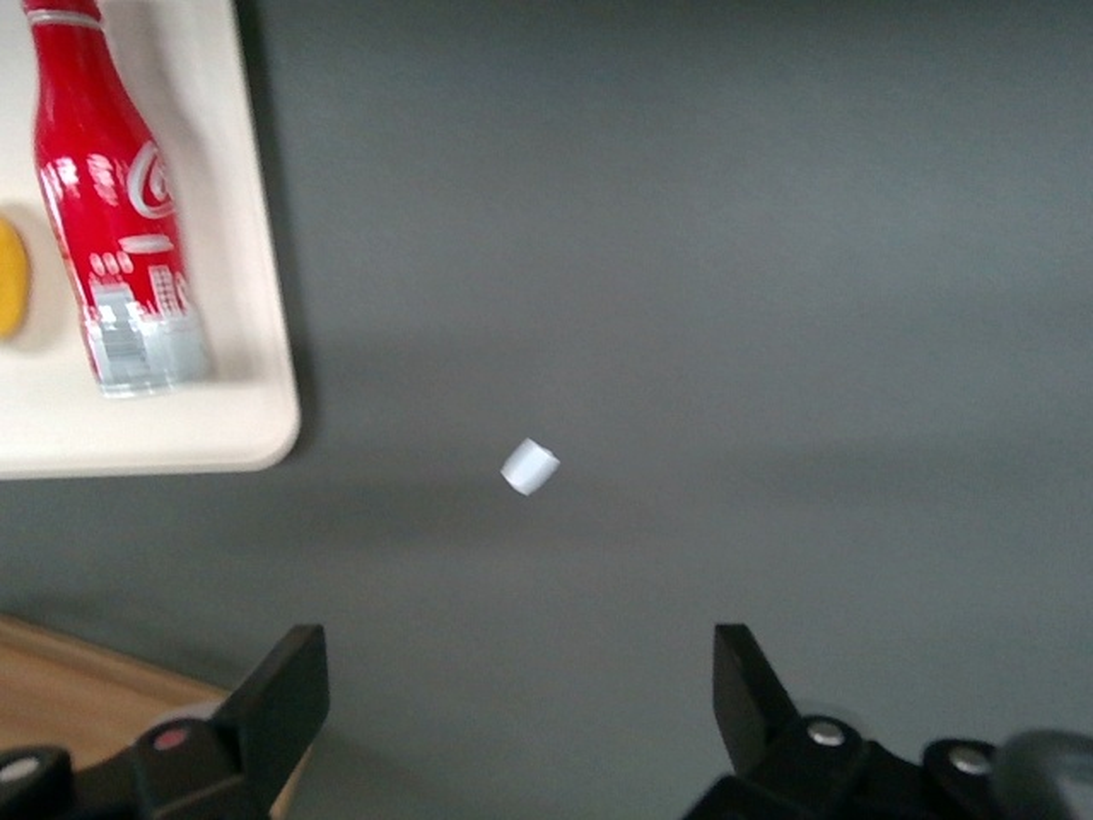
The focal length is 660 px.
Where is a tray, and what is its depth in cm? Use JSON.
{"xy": [176, 50], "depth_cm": 31.8}
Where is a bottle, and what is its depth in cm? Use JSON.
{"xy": [96, 152], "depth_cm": 27.9}
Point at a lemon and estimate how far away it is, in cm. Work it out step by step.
Position in the image: (12, 257)
Opposite edges: (14, 229), (14, 332)
Size in pixels = 332 - 229 = 103 px
Actual size: about 5.2 cm
Distance = focal length * actual size / size in pixels = 660 * 5.2 / 103 = 33.3 cm
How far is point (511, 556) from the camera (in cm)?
39.6
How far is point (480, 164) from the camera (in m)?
0.333
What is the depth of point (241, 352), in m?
0.359
